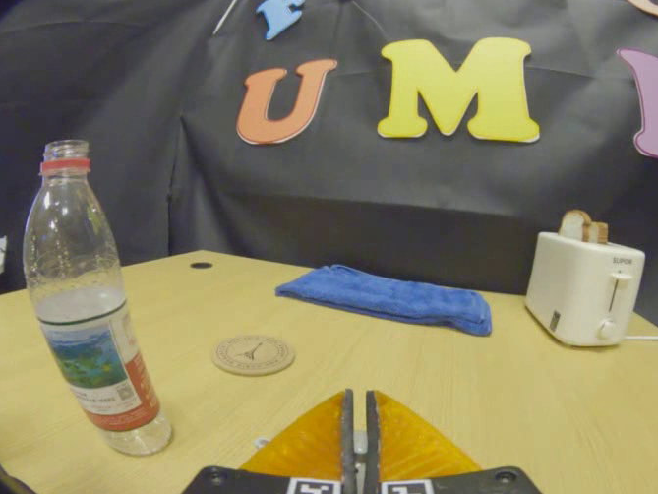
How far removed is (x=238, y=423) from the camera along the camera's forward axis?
0.675 feet

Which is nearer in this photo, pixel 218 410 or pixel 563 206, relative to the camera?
pixel 218 410

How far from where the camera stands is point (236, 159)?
2.652 feet

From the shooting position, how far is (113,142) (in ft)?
2.457

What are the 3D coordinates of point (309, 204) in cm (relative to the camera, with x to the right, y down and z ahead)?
(-4.7, -11.3, 72.2)

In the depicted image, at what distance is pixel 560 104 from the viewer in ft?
1.385

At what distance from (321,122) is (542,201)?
53.4cm

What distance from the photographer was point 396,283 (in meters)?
0.568

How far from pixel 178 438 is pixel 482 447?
0.234 metres

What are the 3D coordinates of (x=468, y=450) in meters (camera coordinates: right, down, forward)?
(0.099, 0.172, 0.168)

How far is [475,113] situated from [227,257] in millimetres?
737

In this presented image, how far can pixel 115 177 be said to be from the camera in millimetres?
778

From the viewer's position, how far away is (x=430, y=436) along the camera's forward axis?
0.090 m

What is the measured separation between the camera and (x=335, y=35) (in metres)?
0.679

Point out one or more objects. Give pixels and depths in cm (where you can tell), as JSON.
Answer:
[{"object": "folded blue towel", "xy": [386, 298], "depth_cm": 48.7}, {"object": "wooden table", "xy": [518, 408], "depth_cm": 21.0}, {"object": "round coaster", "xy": [253, 354], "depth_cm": 32.0}, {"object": "white toaster", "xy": [584, 285], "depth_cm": 29.8}, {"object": "lid", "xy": [358, 436], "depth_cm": 9.6}, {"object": "bottle", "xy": [90, 310]}]

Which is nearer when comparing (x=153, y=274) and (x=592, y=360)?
(x=592, y=360)

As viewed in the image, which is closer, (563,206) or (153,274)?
(563,206)

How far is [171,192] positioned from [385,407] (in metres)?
0.999
